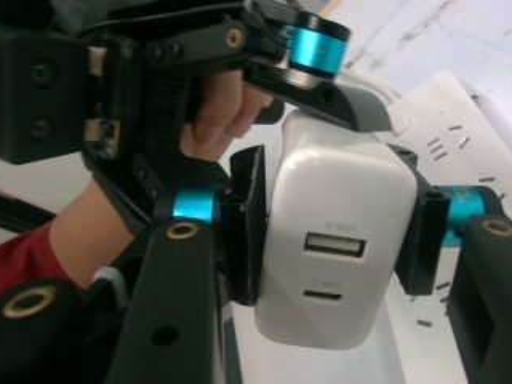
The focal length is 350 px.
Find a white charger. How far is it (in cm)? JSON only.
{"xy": [346, 188], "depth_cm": 8.2}
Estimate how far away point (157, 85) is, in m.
0.136
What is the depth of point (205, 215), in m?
0.087
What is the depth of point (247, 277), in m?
0.091
